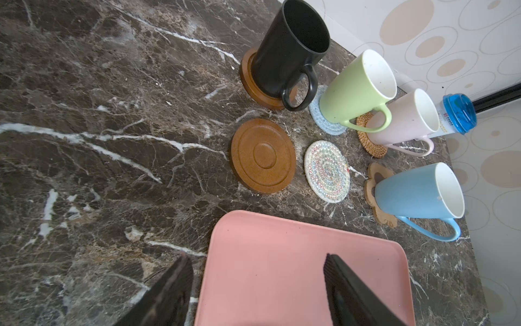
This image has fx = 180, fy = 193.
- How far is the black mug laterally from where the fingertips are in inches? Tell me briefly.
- Something like 1.8 inches right.
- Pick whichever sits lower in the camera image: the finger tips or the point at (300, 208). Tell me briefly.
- The finger tips are lower in the camera image.
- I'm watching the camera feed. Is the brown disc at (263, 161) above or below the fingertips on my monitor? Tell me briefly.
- In the shot, the brown disc at (263, 161) is above the fingertips.
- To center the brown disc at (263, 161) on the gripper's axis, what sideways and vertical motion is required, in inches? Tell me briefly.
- You'd move 0.3 inches right and 1.3 inches down.
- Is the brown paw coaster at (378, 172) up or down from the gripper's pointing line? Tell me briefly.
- It's down in the gripper's frame.
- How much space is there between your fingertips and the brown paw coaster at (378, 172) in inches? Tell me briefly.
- Around 15.8 inches, I'd say.
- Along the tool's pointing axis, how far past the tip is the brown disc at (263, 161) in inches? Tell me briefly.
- That'd be 7.1 inches.
